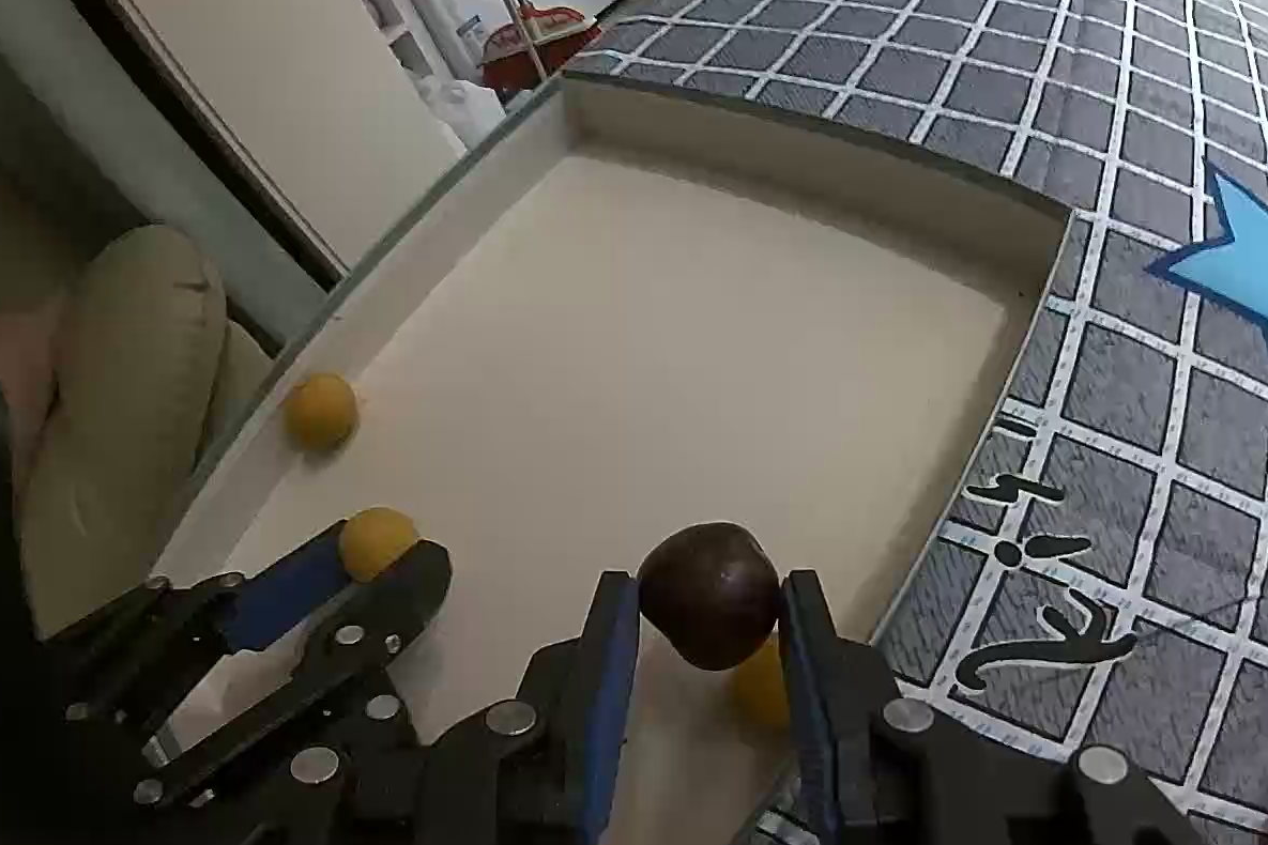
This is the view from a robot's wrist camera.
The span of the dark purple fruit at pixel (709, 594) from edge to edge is 28 mm.
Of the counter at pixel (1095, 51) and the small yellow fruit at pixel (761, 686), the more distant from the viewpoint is the counter.
